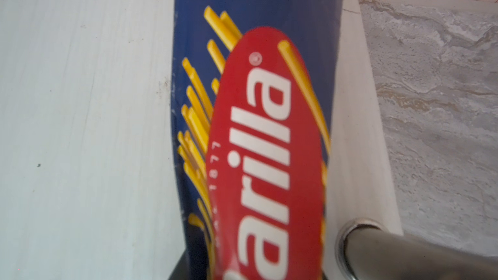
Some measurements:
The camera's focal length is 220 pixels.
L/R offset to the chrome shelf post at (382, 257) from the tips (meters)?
0.055 meters right
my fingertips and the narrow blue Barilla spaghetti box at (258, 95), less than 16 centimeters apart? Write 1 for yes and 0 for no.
1
